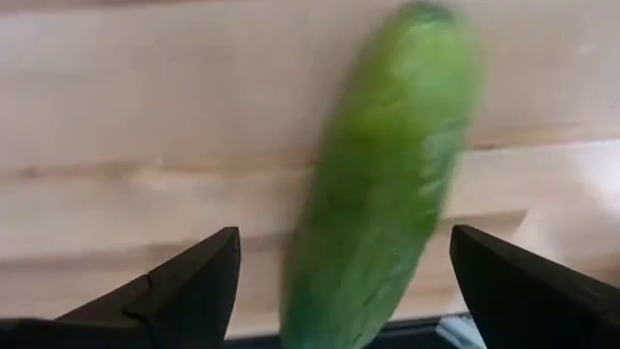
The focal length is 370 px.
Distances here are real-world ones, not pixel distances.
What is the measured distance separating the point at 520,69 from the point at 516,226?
8.3 centimetres

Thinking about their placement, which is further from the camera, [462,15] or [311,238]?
[311,238]

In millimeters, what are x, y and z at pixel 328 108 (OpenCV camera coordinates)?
(5, -18, 104)

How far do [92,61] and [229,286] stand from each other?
0.07m

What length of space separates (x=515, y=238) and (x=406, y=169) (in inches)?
3.88

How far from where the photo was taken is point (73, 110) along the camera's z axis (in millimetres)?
99

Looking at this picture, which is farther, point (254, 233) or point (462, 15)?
point (254, 233)

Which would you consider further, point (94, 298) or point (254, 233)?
point (94, 298)

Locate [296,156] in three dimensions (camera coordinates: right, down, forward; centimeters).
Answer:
(-0.4, -0.6, 11.7)

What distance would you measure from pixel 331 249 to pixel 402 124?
1.77 inches

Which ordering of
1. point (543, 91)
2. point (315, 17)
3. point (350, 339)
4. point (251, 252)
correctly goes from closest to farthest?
point (315, 17) < point (543, 91) < point (350, 339) < point (251, 252)

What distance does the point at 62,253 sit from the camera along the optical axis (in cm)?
14.6

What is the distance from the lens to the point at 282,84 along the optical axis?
9.8 cm

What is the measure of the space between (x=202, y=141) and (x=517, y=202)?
4.73 inches

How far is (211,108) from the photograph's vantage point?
0.333ft

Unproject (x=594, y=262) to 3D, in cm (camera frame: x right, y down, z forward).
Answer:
(14.8, 4.6, 18.7)

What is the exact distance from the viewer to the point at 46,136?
104mm

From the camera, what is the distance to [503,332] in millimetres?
81

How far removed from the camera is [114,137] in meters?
0.11

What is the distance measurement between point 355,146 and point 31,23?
0.263 ft

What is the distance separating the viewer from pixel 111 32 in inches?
3.33

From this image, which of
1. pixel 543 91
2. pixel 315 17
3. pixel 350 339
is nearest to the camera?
pixel 315 17

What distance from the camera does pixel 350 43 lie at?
9.1cm
